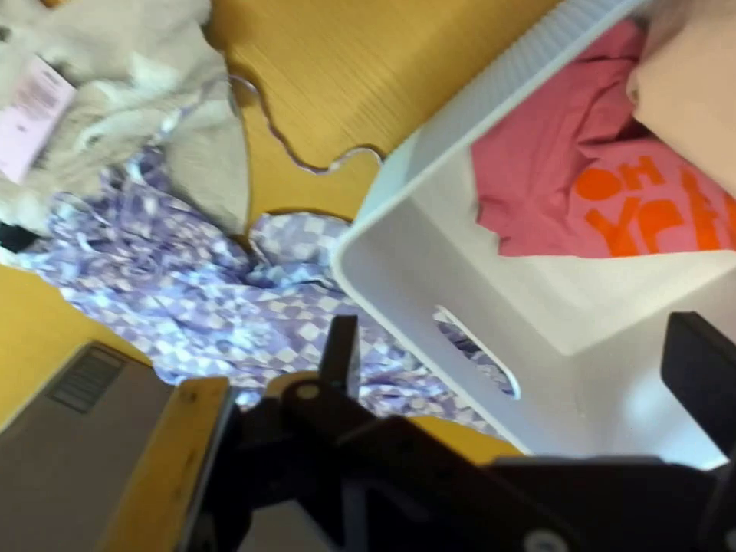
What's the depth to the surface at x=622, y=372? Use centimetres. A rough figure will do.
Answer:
48
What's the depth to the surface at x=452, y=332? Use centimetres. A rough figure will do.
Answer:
41
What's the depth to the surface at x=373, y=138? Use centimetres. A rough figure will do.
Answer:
44
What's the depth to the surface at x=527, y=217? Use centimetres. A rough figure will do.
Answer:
44
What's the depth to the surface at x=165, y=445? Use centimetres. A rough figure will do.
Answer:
10
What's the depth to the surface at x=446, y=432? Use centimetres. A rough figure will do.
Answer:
61
